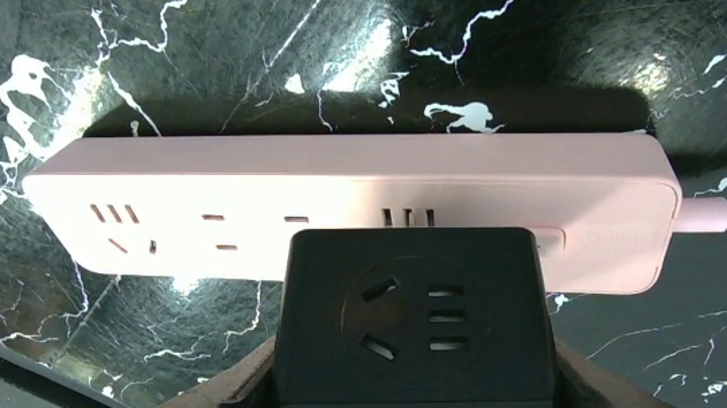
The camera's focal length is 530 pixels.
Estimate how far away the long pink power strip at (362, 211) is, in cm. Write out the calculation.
True size: about 20.1 cm
Endpoints: (35, 208), (676, 214)
Size in pixels = sqrt((676 - 35)^2 + (214 - 208)^2) = 641 px
Depth = focal length * true size / size in pixels = 530 * 20.1 / 641 = 16.6 cm
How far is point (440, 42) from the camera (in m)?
0.147
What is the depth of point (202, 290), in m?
0.236
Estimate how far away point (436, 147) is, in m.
0.157
